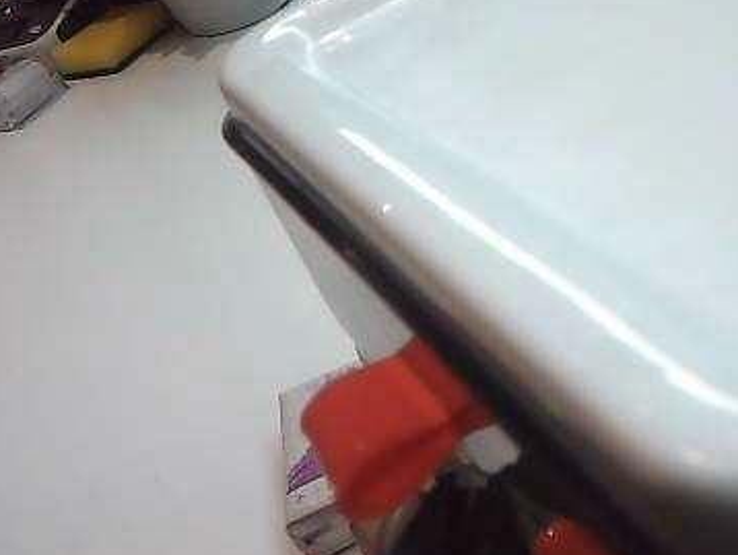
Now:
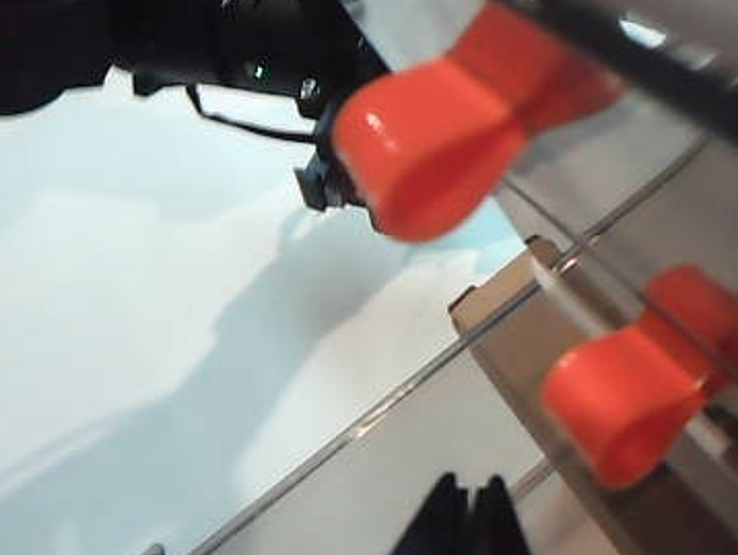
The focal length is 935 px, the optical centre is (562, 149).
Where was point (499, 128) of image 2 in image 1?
[440, 426]
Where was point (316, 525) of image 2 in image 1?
out of view
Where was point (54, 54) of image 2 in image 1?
moved
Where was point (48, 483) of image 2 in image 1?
out of view
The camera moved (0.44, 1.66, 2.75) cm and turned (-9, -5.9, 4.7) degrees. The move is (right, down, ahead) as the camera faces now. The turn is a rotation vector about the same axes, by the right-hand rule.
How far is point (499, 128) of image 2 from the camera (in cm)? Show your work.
Same point in image 1: (440, 426)
Lens distortion: small
With the camera's turn undone = (440, 426) rotated by (9, 5.9, -4.7) degrees = (556, 276)
Shift in y = 276 − 128 = 148 px
Pixels from centre = 276 − 149 = 127 px
Depth = (focal length × move down − pixels from centre × move ahead) / shift = (935 × 1.66 − 127 × 2.75) / 148 = (1552.1 − 349.25) / 148 = 1202.85 / 148 = 8.1 cm
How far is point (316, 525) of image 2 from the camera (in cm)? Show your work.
Same point in image 1: out of view, so can't triangulate
Depth by eye ≈ 34.3 cm
